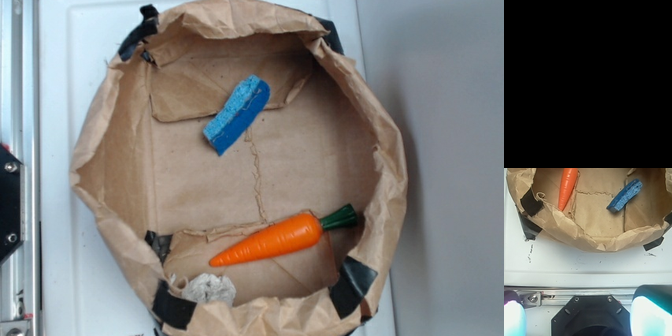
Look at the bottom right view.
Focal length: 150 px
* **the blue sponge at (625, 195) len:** 7 cm
